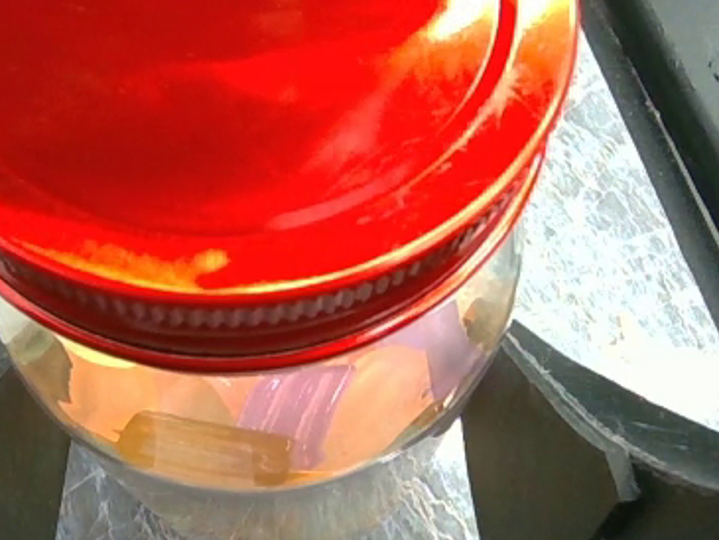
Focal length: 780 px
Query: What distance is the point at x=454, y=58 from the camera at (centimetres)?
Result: approximately 6.4cm
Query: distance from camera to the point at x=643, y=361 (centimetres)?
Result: approximately 19.6cm
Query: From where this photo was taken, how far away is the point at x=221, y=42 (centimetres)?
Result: approximately 6.4cm
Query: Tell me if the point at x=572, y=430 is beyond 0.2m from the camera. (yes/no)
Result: no
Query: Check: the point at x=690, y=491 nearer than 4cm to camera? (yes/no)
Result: no
